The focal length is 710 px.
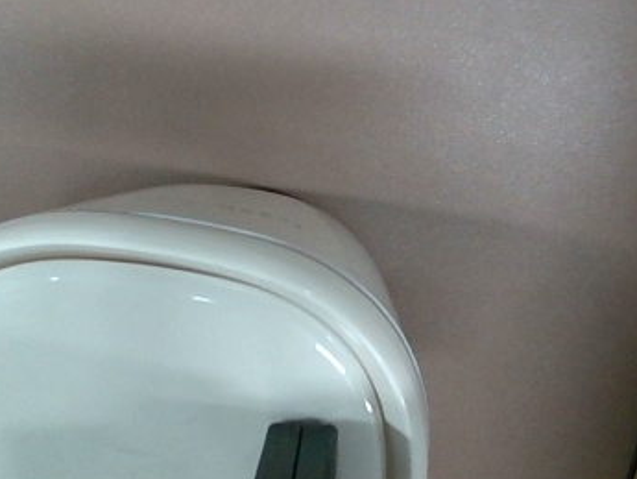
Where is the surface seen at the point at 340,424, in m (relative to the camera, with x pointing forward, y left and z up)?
(0.156, -0.005, -0.040)

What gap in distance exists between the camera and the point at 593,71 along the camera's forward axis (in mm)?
269

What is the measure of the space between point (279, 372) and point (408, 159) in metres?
0.146

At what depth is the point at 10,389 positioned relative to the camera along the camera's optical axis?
0.521 ft

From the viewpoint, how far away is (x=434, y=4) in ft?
0.878

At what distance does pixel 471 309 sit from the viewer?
0.955 feet

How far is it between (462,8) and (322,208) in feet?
0.312

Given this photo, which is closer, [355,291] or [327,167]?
[355,291]

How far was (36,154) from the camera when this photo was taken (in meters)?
0.289

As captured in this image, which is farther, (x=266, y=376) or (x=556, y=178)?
(x=556, y=178)

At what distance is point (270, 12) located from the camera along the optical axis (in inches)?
10.71

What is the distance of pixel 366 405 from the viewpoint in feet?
0.509

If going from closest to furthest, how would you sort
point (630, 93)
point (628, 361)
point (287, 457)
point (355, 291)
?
point (287, 457) < point (355, 291) < point (630, 93) < point (628, 361)

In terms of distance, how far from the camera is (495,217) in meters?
0.283

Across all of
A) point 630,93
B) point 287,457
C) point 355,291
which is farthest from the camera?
point 630,93

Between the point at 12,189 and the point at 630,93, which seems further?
the point at 12,189

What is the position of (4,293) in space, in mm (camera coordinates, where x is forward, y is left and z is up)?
(154, 66, -11)

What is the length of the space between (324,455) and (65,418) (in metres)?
0.060

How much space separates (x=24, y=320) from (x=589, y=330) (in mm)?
221

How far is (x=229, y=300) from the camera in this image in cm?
15.3

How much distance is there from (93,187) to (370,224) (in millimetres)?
112

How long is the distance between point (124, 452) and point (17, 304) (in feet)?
0.131

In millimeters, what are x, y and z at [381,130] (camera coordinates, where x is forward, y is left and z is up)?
(279, -25, 43)
